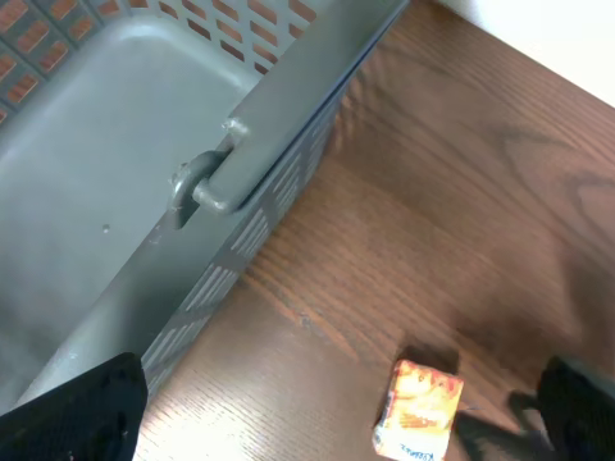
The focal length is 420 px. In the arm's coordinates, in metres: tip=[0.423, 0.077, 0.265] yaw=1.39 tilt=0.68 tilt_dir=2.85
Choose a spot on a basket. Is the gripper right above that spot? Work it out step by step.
Basket: at (272, 128)
Where the gripper would land: (310, 339)
Gap right in the image ≈ -0.021 m
Gap up in the image ≈ 0.090 m
Image right, in the arm's axes = (cos(yaw), sin(yaw)) = (cos(1.39), sin(1.39)) = (0.180, 0.984)
Image up, in the arm's axes = (-sin(yaw), cos(yaw)) = (-0.984, 0.180)
Move = gap right × image right + gap up × image up = -0.021 × (0.180, 0.984) + 0.090 × (-0.984, 0.180) = (-0.092, -0.004) m
New position = tip + move = (0.423, 0.077) + (-0.092, -0.004) = (0.331, 0.073) m
Length of the move = √((-0.092)² + (-0.004)²) = 0.092 m
Lined up (within 0.02 m)? 0.092 ≥ 0.02, so no
